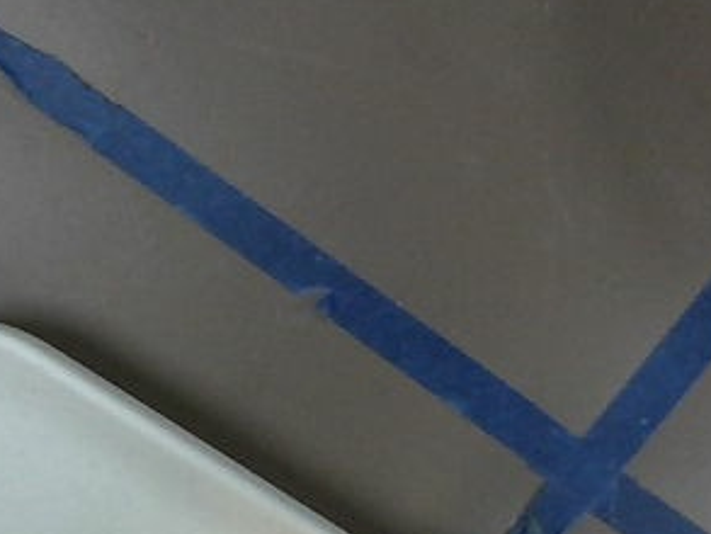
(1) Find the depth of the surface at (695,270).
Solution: 208 millimeters
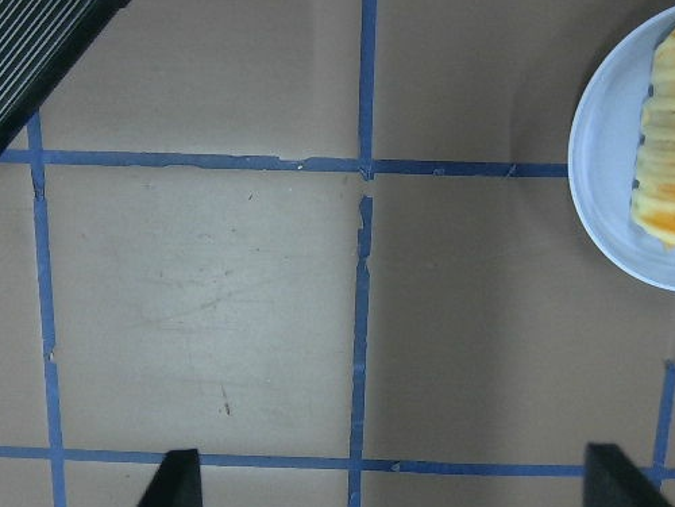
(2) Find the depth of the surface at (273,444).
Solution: 501 millimeters
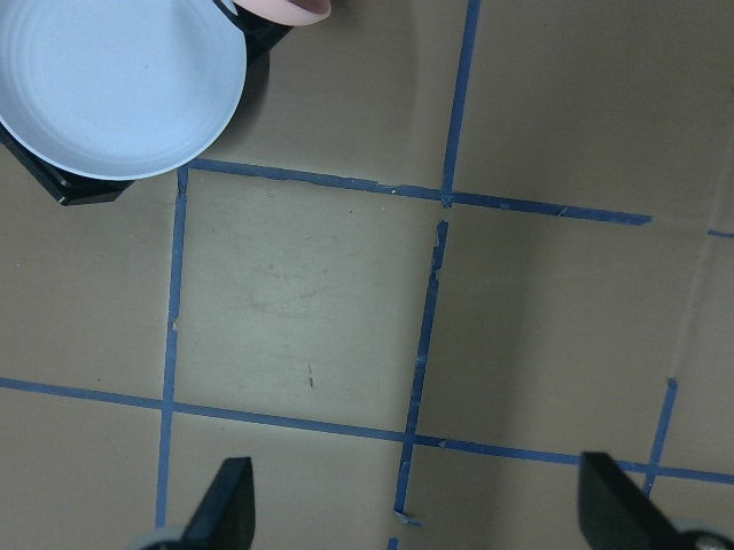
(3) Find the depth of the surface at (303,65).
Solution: 460 millimeters
